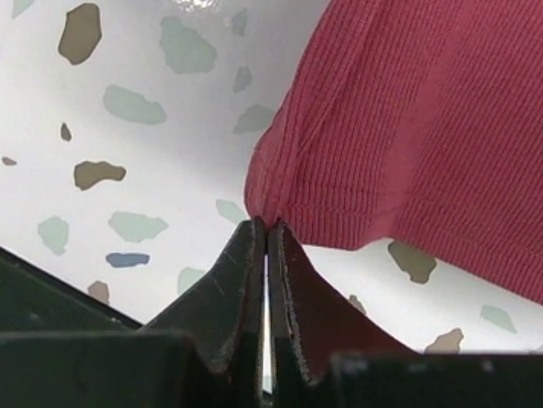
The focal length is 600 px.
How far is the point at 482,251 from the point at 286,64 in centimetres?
8.6

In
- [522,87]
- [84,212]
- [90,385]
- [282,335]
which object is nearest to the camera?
[90,385]

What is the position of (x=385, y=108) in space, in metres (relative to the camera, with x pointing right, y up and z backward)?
(0.032, 0.027, -0.168)

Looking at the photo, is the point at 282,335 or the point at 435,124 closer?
the point at 282,335

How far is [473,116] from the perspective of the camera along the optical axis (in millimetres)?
174

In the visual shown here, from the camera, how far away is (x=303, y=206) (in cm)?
17.3

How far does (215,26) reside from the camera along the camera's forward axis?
0.573ft

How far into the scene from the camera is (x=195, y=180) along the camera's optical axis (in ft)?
0.651

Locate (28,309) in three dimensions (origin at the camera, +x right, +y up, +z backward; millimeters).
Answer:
(-93, -40, -230)

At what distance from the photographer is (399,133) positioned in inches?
6.79

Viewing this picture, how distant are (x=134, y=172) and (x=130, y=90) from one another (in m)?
0.029

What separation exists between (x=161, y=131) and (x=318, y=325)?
0.402 ft

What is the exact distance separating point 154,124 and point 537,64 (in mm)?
116

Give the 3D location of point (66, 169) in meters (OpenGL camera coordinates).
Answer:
(-0.070, 0.012, -0.204)

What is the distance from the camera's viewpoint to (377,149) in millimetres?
172

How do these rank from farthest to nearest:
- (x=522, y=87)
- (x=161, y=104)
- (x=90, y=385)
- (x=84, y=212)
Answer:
1. (x=84, y=212)
2. (x=161, y=104)
3. (x=522, y=87)
4. (x=90, y=385)

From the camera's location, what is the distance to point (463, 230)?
0.622 ft

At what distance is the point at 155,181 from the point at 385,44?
0.088 m

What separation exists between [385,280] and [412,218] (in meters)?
0.027

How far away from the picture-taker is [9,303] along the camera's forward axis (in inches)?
9.07

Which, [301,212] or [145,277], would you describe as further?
[145,277]

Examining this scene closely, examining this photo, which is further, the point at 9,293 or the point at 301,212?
the point at 9,293

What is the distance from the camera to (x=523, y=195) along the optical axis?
0.181 m
